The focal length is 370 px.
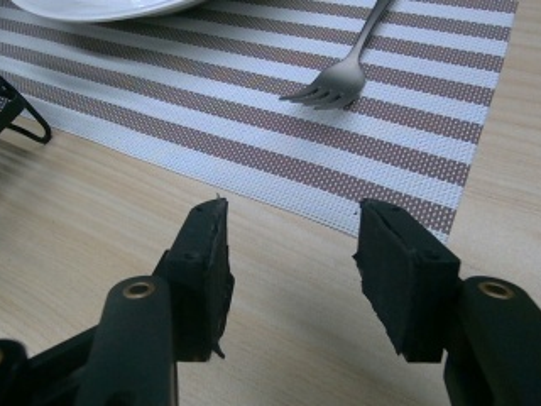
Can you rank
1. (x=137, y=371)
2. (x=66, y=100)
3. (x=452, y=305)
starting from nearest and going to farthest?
(x=137, y=371) < (x=452, y=305) < (x=66, y=100)

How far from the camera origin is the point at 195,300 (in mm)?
71

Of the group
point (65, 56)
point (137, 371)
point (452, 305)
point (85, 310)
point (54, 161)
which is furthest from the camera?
point (65, 56)

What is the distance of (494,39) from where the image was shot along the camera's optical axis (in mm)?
186

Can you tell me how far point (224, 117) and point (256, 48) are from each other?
2.10 inches

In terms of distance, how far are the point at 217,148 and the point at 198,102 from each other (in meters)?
0.034

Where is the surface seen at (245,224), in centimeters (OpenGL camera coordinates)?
(-1.0, -0.9, -15.5)

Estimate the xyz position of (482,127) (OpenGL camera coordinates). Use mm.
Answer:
(92, 33, -162)

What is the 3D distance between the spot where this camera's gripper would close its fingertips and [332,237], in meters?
0.039

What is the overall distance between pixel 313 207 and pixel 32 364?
0.113 meters

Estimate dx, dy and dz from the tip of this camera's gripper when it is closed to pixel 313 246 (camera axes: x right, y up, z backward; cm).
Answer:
(1.1, -1.1, -3.3)

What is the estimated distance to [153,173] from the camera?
0.575 feet

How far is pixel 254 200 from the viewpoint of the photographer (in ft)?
0.524

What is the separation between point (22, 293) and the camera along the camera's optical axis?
0.153 meters

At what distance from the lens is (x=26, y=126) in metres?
0.205

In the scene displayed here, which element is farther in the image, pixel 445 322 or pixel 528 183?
pixel 528 183

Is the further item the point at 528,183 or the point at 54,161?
the point at 54,161

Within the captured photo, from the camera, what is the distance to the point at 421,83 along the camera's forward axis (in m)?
0.178

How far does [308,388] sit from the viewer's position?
12.2 centimetres

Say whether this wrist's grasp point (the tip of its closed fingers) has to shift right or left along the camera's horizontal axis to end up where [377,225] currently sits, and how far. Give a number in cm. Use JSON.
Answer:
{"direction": "right", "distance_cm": 2.0}

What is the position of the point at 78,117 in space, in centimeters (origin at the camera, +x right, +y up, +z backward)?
(-10.8, 4.8, -20.3)

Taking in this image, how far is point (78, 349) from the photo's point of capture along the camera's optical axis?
63 millimetres

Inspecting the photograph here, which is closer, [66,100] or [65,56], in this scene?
[66,100]

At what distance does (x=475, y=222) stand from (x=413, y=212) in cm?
2.3

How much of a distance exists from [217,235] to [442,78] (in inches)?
5.92

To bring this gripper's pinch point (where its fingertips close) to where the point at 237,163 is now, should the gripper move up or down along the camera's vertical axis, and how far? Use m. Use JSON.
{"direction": "up", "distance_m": 0.025}

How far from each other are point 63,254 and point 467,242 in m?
0.167
